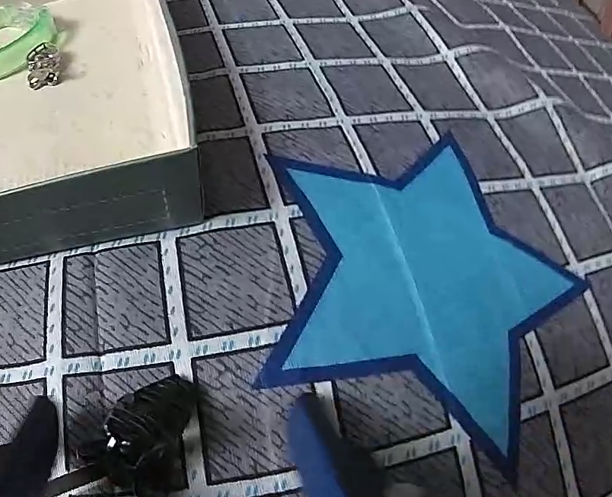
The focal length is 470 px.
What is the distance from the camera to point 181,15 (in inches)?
9.19

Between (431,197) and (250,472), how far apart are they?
0.12 metres

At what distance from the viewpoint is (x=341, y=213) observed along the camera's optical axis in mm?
166

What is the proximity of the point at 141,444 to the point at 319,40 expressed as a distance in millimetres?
207

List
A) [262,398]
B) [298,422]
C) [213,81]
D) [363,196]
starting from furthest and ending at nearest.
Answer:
[213,81] > [363,196] > [262,398] > [298,422]

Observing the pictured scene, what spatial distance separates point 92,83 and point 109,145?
0.151 feet

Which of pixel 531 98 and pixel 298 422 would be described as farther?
pixel 531 98

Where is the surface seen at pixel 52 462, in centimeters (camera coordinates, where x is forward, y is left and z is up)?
(8.8, 5.6, -4.9)

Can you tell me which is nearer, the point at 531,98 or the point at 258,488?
the point at 258,488

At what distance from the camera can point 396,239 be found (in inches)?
6.44

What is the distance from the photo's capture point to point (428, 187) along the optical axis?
18.0 centimetres

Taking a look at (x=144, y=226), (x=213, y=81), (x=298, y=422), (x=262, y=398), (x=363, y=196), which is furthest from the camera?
(x=213, y=81)

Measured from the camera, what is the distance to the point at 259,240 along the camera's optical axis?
15.5 centimetres

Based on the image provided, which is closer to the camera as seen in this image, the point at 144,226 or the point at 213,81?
the point at 144,226

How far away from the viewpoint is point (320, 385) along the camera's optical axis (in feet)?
0.43

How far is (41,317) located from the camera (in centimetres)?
12.9

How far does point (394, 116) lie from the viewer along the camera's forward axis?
0.20 metres

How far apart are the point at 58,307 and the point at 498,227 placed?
163 mm

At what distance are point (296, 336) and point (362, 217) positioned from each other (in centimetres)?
5.2

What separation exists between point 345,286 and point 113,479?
3.56 inches

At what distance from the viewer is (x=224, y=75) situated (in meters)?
0.20

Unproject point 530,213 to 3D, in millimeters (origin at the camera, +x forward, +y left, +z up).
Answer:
(182, -96, 16)

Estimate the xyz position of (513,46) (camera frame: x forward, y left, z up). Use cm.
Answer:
(26.1, -14.1, 12.7)
